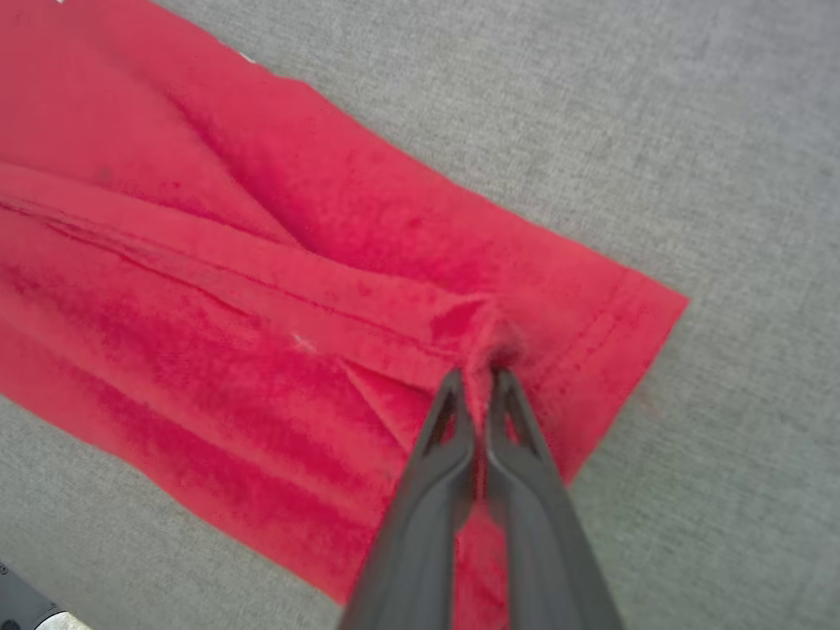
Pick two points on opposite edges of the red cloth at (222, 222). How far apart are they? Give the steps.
Physical size ~ 13.5 cm
Edge pixels: (97, 445), (301, 83)
Size in the image = sqrt((301 - 97)**2 + (445 - 83)**2) = 416 px
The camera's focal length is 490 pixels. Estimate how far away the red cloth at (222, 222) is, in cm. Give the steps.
Distance = focal length * physical size / size in the image = 490 * 13.5 / 416 = 15.9 cm
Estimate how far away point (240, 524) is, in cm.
14.6
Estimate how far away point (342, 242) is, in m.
0.147
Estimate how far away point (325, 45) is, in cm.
15.9
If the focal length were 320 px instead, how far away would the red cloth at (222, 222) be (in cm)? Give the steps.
Distance = focal length * physical size / size in the image = 320 * 13.5 / 416 = 10.4 cm
